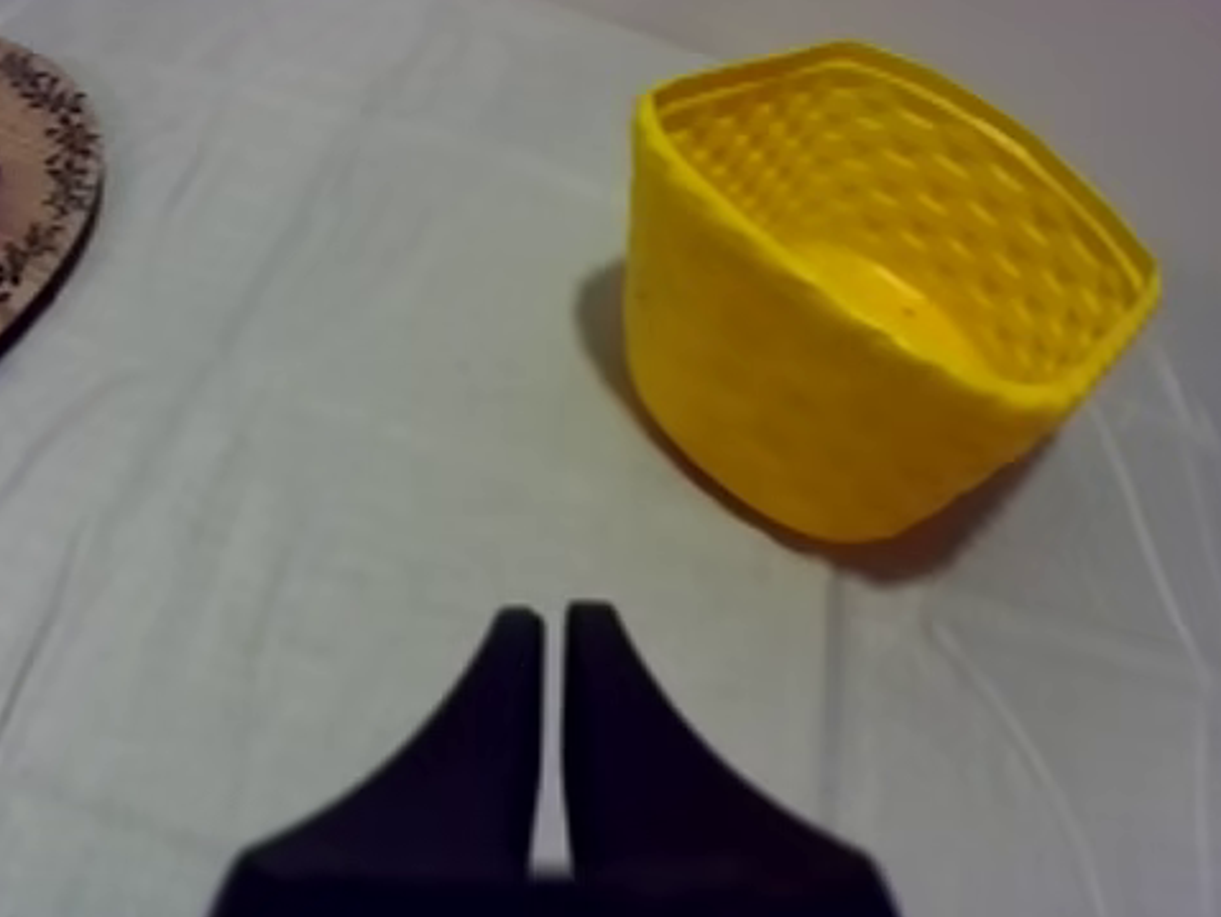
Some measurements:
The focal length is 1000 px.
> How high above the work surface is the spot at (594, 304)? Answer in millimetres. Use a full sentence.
Measured up from the work surface, the spot at (594, 304) is at 0 millimetres.
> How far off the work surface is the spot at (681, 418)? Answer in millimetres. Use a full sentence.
Relative to the work surface, the height of the spot at (681, 418) is 22 millimetres.
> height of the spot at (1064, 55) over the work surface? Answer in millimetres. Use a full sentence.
The spot at (1064, 55) is 94 millimetres above the work surface.
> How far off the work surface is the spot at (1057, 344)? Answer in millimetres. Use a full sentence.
The spot at (1057, 344) is 46 millimetres above the work surface.
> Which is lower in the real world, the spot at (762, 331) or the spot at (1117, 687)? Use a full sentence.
Of the spot at (762, 331) and the spot at (1117, 687), the spot at (1117, 687) is lower.
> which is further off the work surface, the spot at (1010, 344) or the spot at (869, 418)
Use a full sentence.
The one that's higher is the spot at (869, 418).
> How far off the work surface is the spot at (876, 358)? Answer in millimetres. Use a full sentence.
Measured up from the work surface, the spot at (876, 358) is at 96 millimetres.
